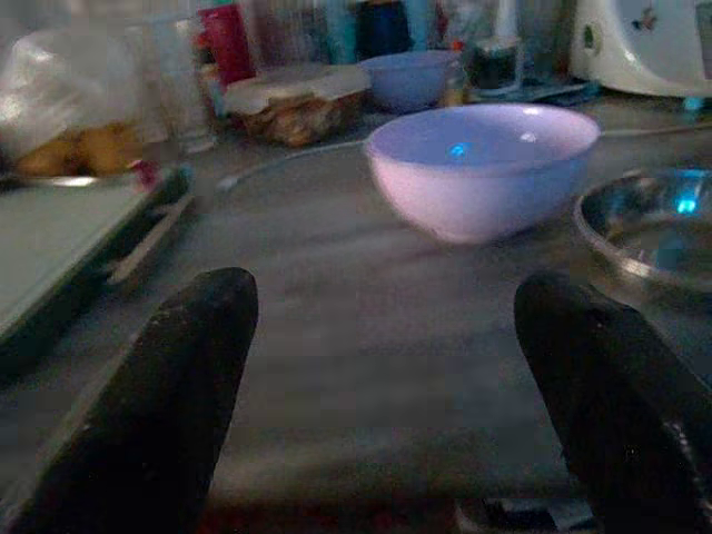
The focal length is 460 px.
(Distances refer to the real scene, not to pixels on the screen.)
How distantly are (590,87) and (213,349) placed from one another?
2.000ft

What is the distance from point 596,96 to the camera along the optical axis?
0.538 metres

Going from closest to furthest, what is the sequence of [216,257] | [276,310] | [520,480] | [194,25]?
[520,480], [276,310], [216,257], [194,25]

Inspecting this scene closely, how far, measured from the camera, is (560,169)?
0.224m

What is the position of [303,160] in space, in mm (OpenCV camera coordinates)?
(-56, -110, 461)

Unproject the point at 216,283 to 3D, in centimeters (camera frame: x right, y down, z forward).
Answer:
(-2.8, 0.3, 8.9)

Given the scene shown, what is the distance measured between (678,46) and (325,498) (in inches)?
20.73

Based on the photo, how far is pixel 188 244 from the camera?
1.111 feet

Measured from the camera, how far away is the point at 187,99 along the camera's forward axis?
1.819ft

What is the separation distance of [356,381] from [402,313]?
5.1 centimetres

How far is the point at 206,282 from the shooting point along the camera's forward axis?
0.296 ft

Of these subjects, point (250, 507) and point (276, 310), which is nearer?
point (250, 507)

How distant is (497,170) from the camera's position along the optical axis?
21.6 cm

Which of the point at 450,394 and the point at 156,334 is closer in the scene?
the point at 156,334

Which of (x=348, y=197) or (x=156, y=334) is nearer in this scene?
(x=156, y=334)

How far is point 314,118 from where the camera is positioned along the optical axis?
498mm

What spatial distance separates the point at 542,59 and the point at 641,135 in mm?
258

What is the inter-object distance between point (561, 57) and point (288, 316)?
0.565 metres

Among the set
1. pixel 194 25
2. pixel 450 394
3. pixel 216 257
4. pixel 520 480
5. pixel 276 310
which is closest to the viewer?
pixel 520 480

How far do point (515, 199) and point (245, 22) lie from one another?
491 mm

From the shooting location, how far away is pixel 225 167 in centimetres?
46.8

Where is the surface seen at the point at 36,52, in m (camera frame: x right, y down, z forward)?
(-0.306, -0.206, 0.427)

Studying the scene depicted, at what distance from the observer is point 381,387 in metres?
0.202
